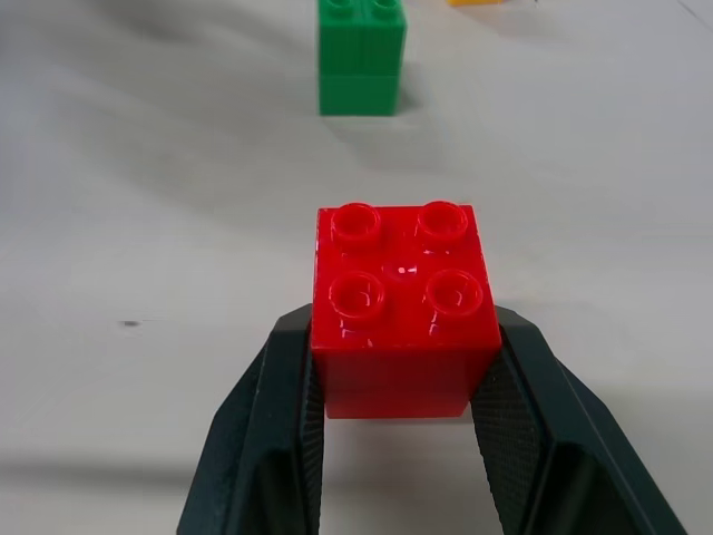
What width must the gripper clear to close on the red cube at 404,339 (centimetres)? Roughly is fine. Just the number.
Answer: 3
